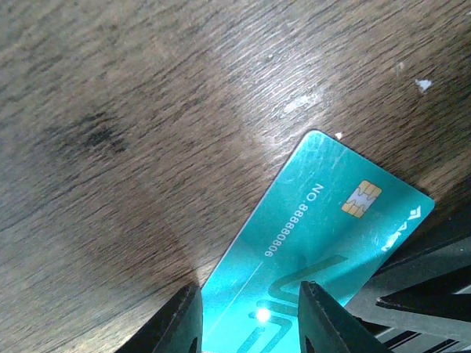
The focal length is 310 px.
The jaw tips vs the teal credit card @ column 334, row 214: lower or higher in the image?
lower

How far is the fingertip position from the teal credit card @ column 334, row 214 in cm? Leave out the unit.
3.7

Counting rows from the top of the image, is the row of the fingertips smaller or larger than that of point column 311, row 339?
smaller

